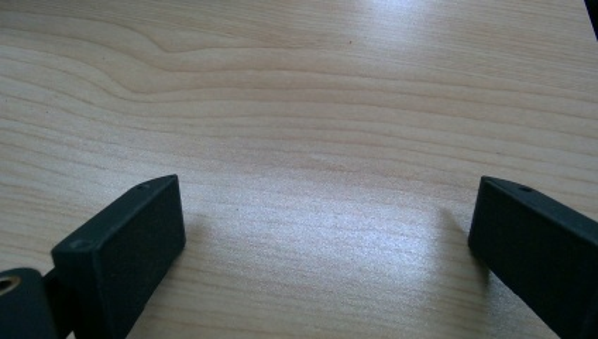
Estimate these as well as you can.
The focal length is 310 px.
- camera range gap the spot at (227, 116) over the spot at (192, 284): 31 mm
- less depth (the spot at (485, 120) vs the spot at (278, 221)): The spot at (278, 221)
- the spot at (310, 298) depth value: 92 mm
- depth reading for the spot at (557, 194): 108 mm
